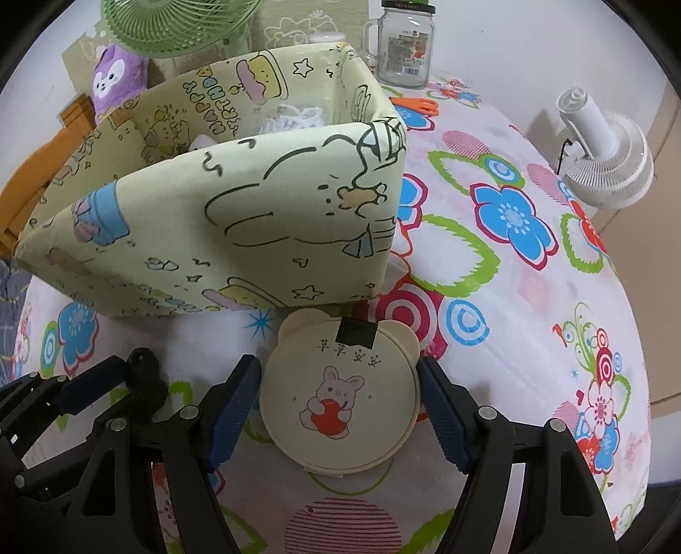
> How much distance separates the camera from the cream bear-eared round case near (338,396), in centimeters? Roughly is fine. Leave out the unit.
11
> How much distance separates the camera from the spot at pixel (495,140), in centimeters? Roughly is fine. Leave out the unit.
22
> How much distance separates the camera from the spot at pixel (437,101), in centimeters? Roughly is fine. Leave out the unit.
26
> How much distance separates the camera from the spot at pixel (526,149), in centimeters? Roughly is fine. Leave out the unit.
22
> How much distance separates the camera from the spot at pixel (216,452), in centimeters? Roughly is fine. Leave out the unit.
6
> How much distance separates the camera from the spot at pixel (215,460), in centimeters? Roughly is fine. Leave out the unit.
6
